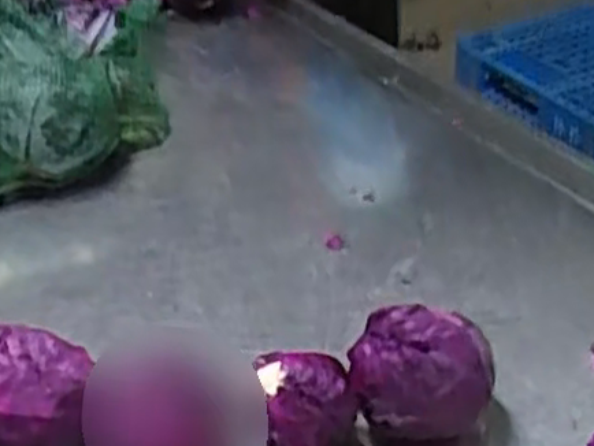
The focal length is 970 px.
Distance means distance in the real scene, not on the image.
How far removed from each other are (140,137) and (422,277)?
43.7cm

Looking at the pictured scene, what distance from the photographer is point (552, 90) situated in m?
2.48

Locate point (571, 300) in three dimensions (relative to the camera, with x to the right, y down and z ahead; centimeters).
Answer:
(26.4, 7.5, 91.7)

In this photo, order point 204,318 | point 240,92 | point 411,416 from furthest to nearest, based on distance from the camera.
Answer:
point 240,92, point 204,318, point 411,416

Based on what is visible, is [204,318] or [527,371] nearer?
[527,371]

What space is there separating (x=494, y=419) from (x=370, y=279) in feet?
0.71

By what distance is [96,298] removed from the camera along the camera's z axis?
102.9 centimetres

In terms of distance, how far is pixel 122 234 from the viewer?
1153mm

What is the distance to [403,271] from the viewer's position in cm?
98.8

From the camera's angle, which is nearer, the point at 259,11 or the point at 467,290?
the point at 467,290

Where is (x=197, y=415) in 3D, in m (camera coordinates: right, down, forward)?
(-0.074, 0.144, 0.728)

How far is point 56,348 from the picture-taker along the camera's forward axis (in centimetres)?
79.4

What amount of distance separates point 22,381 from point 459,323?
34.4 centimetres

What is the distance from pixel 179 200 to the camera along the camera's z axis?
1150 mm

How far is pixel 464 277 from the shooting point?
96.9 cm

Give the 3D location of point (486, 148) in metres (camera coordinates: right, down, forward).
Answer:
(0.234, -0.092, 1.185)

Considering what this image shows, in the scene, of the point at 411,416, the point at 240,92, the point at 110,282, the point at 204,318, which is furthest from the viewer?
the point at 240,92

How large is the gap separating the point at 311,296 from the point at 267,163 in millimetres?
225

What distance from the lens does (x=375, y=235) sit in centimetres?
108.5

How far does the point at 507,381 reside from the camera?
2.772ft

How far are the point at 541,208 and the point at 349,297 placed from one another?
0.855 ft

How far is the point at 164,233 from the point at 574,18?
1.75 metres
